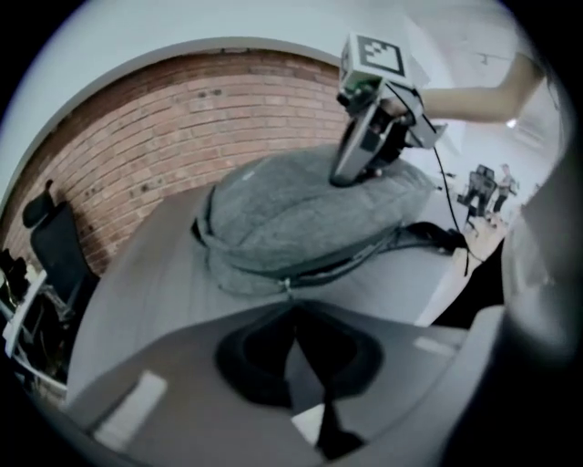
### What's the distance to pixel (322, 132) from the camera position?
71.7 cm

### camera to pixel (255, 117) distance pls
54.0 cm

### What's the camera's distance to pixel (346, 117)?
71.4 cm

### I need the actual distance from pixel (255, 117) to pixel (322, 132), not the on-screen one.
40.7 cm

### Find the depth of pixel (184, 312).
12.1 cm

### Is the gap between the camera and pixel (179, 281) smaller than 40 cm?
Yes

